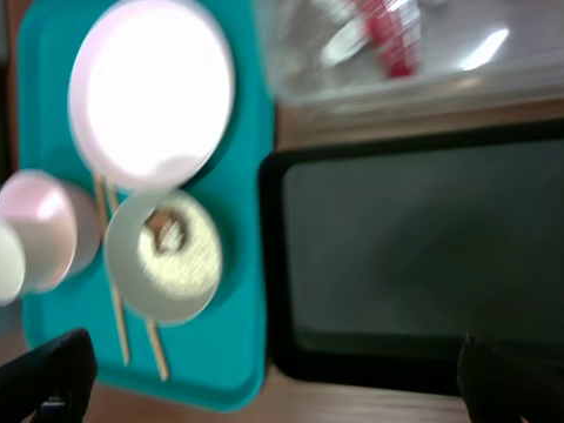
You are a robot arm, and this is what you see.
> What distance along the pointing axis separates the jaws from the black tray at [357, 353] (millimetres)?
174
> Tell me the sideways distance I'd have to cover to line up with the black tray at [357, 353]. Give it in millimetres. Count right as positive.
+70
